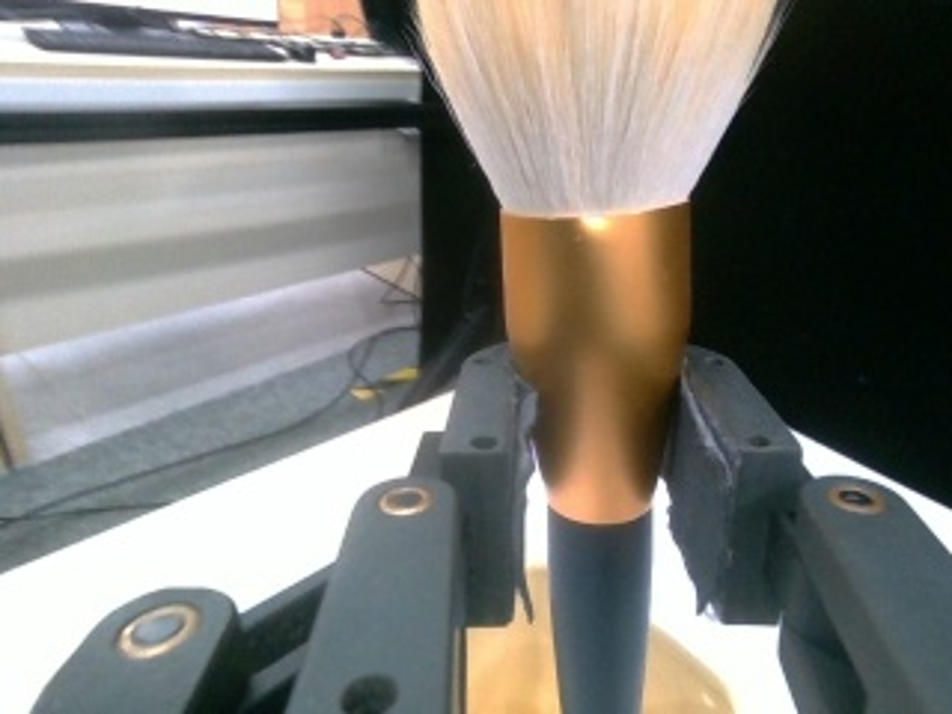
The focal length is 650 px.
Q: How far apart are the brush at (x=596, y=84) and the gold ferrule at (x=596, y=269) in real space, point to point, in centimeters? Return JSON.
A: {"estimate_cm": 2.2}
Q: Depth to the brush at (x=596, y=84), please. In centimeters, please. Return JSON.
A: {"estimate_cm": 7.5}
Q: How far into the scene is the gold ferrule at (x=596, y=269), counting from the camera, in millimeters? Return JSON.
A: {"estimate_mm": 81}
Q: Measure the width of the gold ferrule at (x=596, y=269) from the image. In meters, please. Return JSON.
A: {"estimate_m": 0.023}
